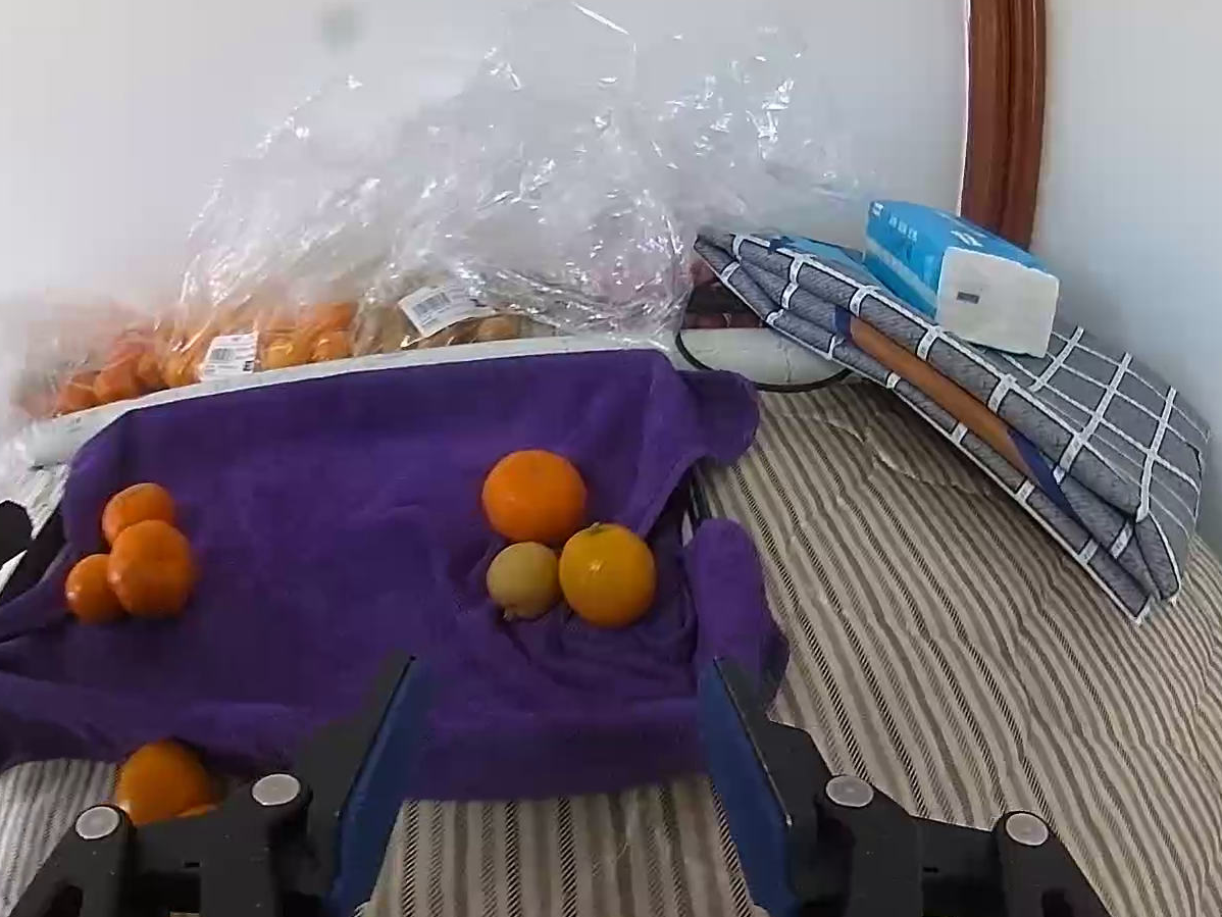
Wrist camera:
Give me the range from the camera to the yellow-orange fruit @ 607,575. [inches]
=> 7.9 inches
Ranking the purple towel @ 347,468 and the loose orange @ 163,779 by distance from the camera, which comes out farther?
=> the purple towel
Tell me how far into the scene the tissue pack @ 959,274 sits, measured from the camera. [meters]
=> 0.284 meters
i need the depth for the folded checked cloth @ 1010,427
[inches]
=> 8.9 inches
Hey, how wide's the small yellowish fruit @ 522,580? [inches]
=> 1.0 inches
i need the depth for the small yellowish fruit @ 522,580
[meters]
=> 0.213 meters
